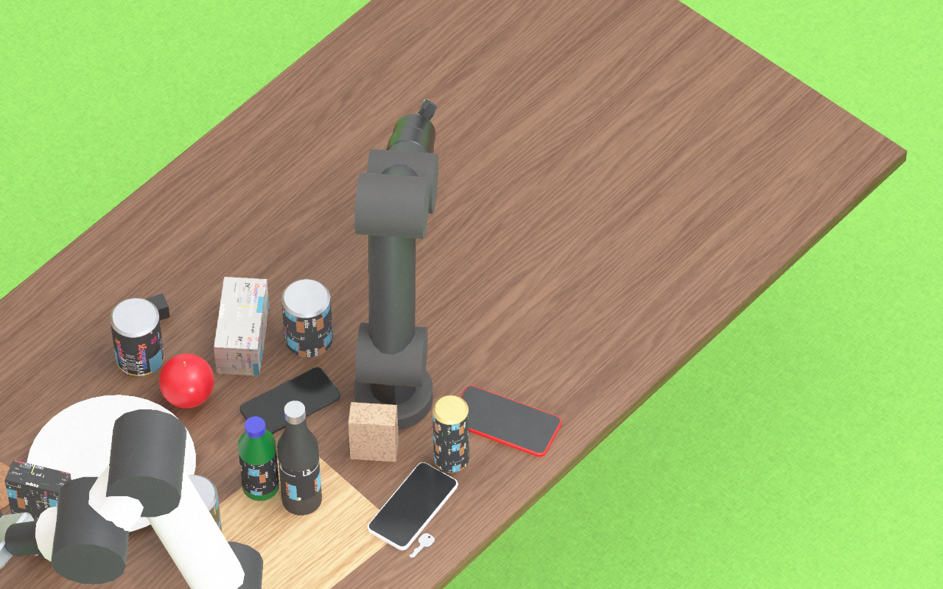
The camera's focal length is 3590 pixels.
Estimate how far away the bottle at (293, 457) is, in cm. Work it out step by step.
Real size ≈ 5.8 cm
Endpoints: (278, 459), (318, 456)
Size in the image = √((318 - 278)² + (459 - 456)²) = 40 px
Depth = focal length · real size / size in the image = 3590 · 5.8 / 40 = 520.5 cm
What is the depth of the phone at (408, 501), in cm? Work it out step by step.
Real size ≈ 7.0 cm
Endpoints: (395, 491), (430, 520)
Size in the image = √((430 - 395)² + (520 - 491)²) = 45 px
Depth = focal length · real size / size in the image = 3590 · 7.0 / 45 = 558.4 cm
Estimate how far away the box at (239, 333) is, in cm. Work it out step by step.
Real size ≈ 15.1 cm
Endpoints: (234, 374), (248, 278)
Size in the image = √((248 - 234)² + (374 - 278)²) = 97 px
Depth = focal length · real size / size in the image = 3590 · 15.1 / 97 = 558.9 cm
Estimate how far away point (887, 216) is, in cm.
676.2
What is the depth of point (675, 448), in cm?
644.5
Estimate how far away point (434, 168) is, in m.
5.269
